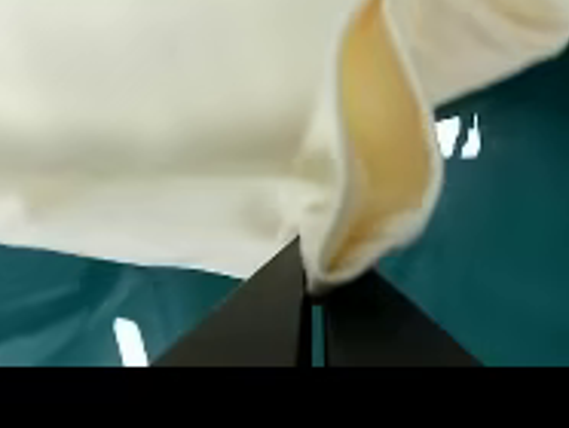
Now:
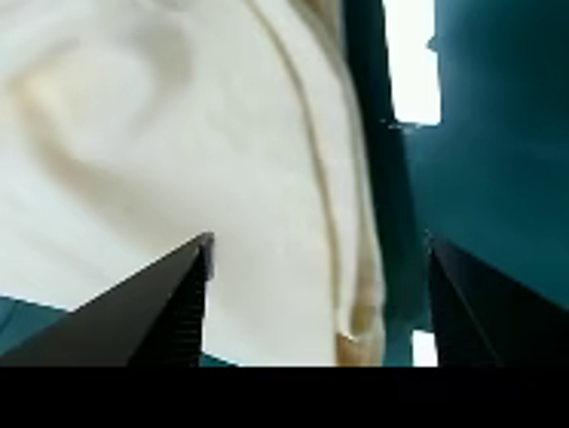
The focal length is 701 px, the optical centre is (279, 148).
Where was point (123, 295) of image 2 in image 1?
on the gripper
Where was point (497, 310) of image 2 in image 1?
on the gripper
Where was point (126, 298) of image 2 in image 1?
on the gripper
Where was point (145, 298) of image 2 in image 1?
on the gripper
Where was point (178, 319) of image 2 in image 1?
on the gripper
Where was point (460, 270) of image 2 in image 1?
on the gripper
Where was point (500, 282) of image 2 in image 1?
on the gripper
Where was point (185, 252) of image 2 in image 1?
on the gripper
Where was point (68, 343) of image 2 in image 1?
on the gripper
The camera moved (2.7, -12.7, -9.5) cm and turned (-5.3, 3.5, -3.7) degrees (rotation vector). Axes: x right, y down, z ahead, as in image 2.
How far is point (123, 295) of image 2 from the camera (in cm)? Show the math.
Match in image 1: it moves with the camera, so can't triangulate
Depth ≈ 12.8 cm
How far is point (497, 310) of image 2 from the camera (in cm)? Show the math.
Match in image 1: it moves with the camera, so can't triangulate
Depth ≈ 12.7 cm
